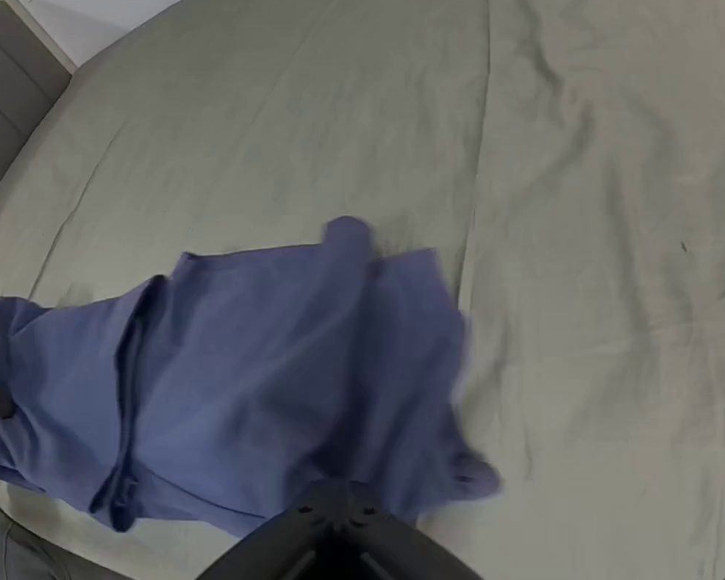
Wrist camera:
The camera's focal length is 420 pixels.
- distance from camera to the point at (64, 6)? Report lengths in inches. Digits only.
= 32
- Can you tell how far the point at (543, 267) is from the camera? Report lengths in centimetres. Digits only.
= 22
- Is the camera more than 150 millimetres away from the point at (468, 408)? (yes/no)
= Yes.
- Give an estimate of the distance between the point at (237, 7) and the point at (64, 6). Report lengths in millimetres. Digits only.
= 727
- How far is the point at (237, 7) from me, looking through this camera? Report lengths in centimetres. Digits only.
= 63
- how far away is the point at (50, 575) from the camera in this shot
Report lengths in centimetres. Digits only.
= 26
